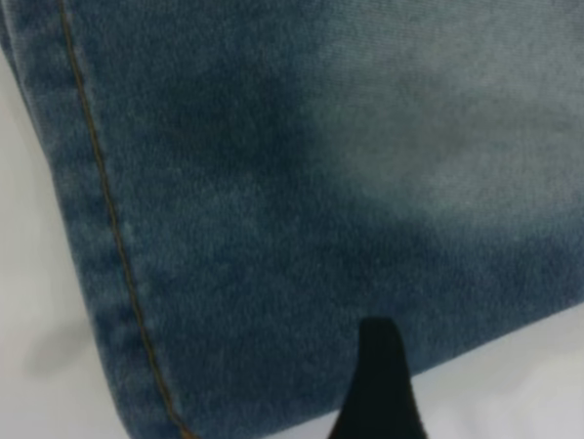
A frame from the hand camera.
What's nearer the camera in this picture, point (455, 430) or the leg near (278, 198)?
The leg near (278, 198).
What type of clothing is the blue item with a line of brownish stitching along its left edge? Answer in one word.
jeans
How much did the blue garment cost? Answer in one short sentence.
The photo doesn't show what the garment cost, so I can't tell.
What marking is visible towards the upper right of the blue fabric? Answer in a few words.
a pale, faded patch
